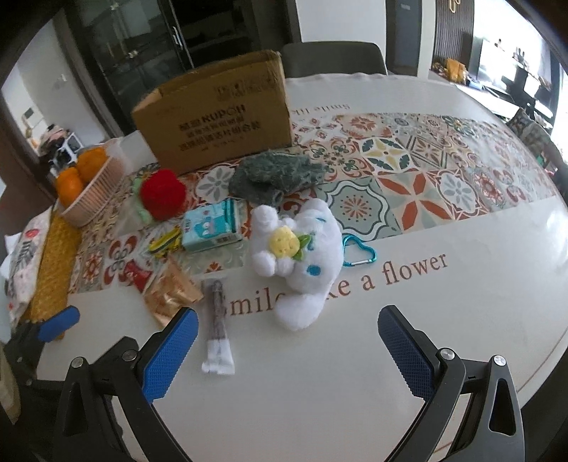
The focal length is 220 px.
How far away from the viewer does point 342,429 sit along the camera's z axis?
0.15 meters

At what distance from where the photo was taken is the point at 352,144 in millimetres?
331

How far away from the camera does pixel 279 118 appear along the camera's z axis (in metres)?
0.29

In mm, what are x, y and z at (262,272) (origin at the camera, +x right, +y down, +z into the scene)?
(-21, 24, 186)

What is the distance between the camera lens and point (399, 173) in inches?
11.35

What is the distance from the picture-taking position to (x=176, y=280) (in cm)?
21.4

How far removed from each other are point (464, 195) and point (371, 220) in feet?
0.59

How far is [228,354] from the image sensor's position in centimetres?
19.4

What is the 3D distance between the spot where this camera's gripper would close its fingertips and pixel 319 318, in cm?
9.4

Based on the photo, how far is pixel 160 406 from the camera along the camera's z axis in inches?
6.83

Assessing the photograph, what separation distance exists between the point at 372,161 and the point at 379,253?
0.522 ft

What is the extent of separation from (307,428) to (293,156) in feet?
1.08

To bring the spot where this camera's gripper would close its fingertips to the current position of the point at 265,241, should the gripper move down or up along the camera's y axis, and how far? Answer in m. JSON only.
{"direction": "up", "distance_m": 0.039}

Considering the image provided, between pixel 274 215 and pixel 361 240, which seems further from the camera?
pixel 361 240

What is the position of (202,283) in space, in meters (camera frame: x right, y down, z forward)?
(-0.097, 0.044, 0.234)

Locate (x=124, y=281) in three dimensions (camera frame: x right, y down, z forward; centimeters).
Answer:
(-24.9, 5.6, 26.4)

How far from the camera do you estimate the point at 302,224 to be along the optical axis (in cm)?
20.1

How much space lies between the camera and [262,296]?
9.04 inches

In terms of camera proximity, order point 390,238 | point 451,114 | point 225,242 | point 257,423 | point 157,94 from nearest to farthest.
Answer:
point 257,423 < point 390,238 < point 225,242 < point 157,94 < point 451,114

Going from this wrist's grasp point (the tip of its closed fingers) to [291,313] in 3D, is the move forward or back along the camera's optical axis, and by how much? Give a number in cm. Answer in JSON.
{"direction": "forward", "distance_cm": 6.1}

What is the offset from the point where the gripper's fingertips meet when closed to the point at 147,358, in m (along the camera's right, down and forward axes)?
(-0.055, 0.007, -0.066)

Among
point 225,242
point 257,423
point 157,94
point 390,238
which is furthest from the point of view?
point 157,94

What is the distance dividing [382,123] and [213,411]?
529 millimetres

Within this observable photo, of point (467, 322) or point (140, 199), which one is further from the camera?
point (140, 199)

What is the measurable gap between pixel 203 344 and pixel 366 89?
0.65 m

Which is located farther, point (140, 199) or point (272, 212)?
point (140, 199)

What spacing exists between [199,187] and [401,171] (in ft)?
1.05
